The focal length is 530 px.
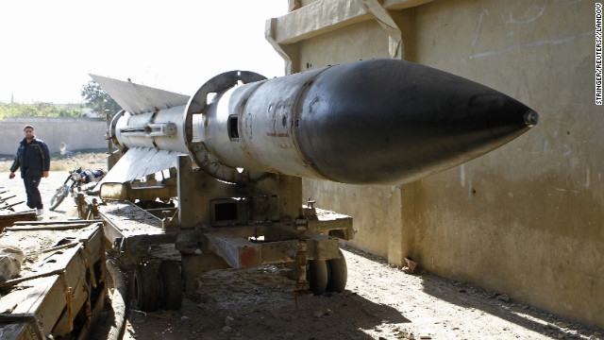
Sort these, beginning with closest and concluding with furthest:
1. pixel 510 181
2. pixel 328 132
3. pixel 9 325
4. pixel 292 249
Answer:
pixel 9 325 < pixel 328 132 < pixel 292 249 < pixel 510 181

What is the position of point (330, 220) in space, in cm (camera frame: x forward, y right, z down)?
(484, 26, 46)

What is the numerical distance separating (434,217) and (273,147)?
285 cm

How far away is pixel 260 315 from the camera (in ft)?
14.8

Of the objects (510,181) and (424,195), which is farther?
(424,195)

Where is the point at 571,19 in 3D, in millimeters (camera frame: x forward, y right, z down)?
(4184, 2136, -1193)

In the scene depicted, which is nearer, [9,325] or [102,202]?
[9,325]

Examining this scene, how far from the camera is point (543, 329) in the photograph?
4.16 m

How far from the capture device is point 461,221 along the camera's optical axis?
5305 mm

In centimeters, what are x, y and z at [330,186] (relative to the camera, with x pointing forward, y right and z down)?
(748, 41, 23)

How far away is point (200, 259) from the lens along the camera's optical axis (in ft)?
14.4

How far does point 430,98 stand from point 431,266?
12.2 feet

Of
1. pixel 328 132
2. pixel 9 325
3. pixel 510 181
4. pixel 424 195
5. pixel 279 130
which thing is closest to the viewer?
pixel 9 325

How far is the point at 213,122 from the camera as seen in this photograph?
440 centimetres

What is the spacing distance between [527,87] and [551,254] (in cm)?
143

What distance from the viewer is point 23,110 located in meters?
40.4

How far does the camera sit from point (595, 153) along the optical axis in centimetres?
405

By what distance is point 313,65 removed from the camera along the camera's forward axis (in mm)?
7773

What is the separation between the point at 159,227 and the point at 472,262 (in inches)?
119

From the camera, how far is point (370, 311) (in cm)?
462

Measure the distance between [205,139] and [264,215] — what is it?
84cm

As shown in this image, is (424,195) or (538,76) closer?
(538,76)

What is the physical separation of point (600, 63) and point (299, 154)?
8.33ft
